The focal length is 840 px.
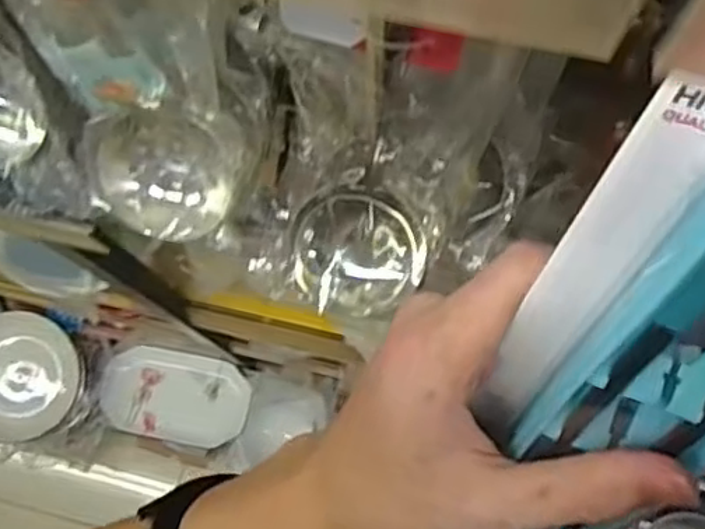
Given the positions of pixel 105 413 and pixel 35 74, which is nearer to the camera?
pixel 35 74

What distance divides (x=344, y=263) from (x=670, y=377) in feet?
0.693

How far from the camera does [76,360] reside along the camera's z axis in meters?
1.494

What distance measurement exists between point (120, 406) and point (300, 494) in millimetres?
1268

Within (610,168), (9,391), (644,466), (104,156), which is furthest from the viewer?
(9,391)

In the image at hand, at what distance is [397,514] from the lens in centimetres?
29.5

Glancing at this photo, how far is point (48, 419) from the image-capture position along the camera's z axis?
4.831 feet

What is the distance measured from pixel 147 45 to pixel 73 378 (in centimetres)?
126.1

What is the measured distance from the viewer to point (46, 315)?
1454mm

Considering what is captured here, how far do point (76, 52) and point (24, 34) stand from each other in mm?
35

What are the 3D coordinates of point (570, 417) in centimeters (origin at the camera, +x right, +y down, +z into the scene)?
(7.0, 5.0, 27.3)

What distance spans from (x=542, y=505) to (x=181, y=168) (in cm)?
27.7

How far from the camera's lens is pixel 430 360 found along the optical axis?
26.6 centimetres

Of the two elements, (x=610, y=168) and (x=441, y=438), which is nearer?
(x=610, y=168)

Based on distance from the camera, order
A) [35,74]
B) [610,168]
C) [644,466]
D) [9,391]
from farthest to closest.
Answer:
[9,391], [35,74], [644,466], [610,168]

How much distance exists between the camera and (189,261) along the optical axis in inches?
36.92

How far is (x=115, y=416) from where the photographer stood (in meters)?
1.524

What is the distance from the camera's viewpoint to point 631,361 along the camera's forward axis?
0.789ft

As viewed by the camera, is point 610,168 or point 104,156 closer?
point 610,168

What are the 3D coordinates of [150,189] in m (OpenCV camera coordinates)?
(-0.111, -0.041, 0.461)

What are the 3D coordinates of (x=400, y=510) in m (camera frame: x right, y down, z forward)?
(0.017, 0.085, 0.293)

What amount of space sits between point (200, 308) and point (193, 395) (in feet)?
1.778

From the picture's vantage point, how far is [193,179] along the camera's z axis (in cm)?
45.9
